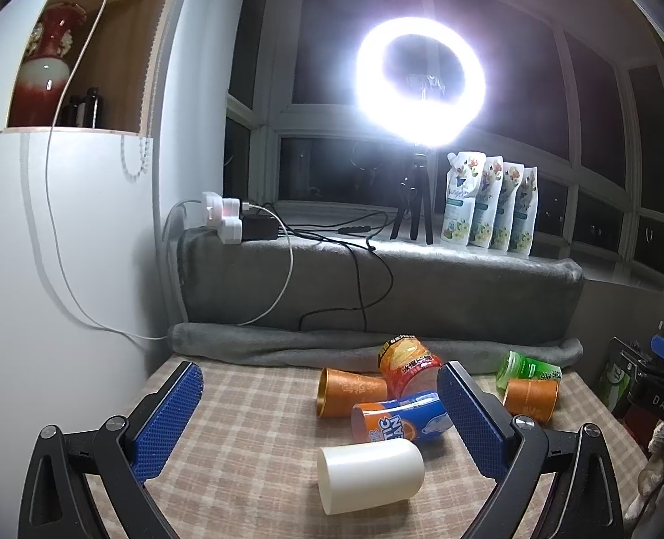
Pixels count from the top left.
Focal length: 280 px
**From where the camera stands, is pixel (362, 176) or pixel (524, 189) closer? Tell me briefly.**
Pixel (524, 189) is nearer.

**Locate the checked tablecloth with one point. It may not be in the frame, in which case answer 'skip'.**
(244, 435)

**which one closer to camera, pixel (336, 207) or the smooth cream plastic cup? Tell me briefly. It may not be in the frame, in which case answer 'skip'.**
The smooth cream plastic cup, it seems.

